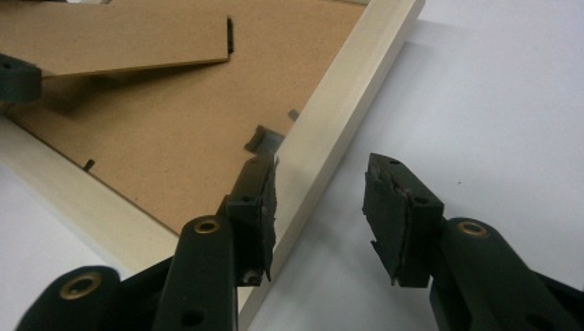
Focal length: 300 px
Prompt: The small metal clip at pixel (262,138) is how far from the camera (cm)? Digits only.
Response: 15.0

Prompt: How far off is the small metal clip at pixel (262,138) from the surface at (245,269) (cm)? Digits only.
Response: 8.5

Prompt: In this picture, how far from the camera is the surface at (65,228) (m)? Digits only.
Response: 0.169

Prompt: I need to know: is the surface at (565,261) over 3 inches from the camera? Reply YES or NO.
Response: YES

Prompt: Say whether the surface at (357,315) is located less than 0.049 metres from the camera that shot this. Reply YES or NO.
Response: NO

